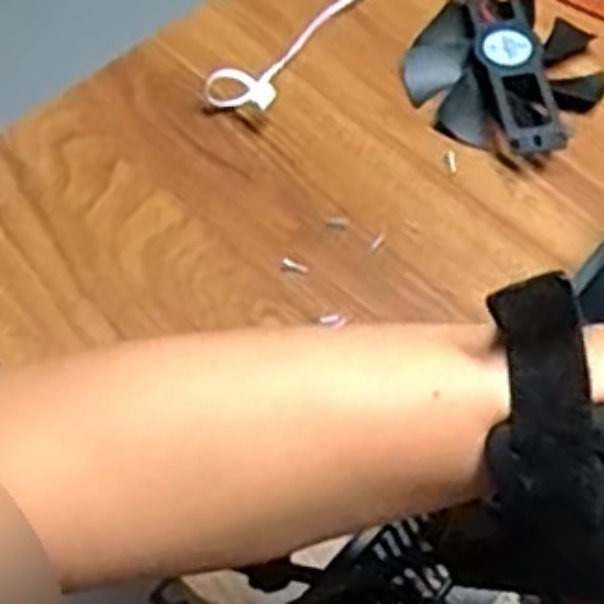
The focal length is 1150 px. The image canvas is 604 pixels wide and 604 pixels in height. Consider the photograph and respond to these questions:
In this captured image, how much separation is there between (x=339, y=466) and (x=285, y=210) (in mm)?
288

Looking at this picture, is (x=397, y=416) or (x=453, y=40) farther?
(x=453, y=40)

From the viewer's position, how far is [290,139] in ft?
2.00

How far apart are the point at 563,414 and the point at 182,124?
0.36m

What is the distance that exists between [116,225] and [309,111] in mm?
123

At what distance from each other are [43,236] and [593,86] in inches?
11.99

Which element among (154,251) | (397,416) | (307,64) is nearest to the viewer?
(397,416)

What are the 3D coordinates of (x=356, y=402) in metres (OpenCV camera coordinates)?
(0.014, 0.027, 0.307)

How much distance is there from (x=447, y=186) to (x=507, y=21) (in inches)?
4.14

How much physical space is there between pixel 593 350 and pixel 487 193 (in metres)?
0.28

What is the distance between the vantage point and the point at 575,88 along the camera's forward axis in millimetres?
617

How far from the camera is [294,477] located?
31.1 cm

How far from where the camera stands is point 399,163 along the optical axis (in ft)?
1.96

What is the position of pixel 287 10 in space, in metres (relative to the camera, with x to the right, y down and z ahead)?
(-0.009, -0.168, 0.648)

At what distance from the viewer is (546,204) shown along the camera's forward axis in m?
0.58

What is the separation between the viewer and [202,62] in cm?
63.6

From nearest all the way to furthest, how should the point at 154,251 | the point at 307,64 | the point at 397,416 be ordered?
the point at 397,416
the point at 154,251
the point at 307,64

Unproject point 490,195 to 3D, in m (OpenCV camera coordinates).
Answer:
(0.096, -0.054, 0.582)

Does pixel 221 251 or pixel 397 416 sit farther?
pixel 221 251

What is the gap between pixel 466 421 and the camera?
306 millimetres

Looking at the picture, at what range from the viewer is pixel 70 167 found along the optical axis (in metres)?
0.61

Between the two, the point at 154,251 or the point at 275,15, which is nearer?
the point at 154,251

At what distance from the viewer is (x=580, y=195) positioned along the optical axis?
584 mm
